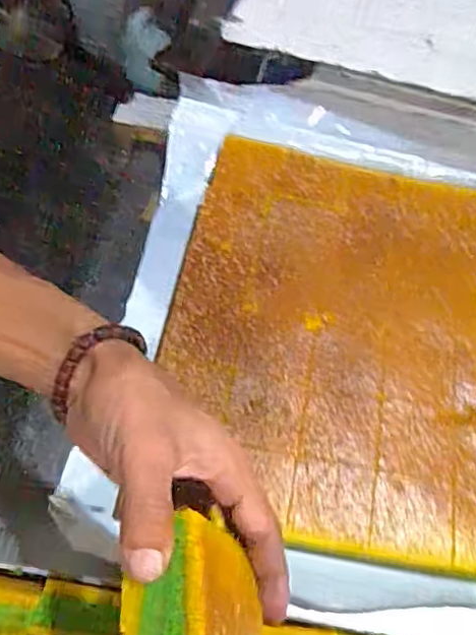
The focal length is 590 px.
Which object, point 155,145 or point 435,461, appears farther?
point 155,145

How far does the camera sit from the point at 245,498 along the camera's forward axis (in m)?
0.28

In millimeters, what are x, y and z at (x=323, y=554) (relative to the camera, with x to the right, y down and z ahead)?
(77, 214, 511)

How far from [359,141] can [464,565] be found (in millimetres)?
477

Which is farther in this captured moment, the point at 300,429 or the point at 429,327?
the point at 429,327

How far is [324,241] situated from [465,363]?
0.641 ft

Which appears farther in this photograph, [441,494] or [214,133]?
[214,133]

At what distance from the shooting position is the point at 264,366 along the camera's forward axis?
0.56m

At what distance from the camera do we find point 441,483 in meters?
0.51

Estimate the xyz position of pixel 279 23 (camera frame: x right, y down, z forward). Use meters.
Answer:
(0.056, -0.388, 0.807)

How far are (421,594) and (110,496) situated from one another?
290mm

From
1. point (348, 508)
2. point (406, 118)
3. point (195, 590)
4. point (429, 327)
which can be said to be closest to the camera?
point (195, 590)

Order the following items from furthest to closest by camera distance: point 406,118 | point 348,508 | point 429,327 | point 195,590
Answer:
point 406,118, point 429,327, point 348,508, point 195,590

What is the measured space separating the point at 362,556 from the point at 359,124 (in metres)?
0.48

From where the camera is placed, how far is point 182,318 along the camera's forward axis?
58.3 cm

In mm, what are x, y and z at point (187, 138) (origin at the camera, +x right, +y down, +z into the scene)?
(-59, -210, 712)

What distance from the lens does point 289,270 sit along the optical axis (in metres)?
0.62

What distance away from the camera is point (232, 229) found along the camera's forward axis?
24.88 inches

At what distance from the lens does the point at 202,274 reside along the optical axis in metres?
0.61

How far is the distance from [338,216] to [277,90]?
171 mm

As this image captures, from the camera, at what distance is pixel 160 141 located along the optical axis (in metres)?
0.72

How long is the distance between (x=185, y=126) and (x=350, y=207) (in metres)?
0.22

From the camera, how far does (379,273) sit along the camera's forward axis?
0.63 m
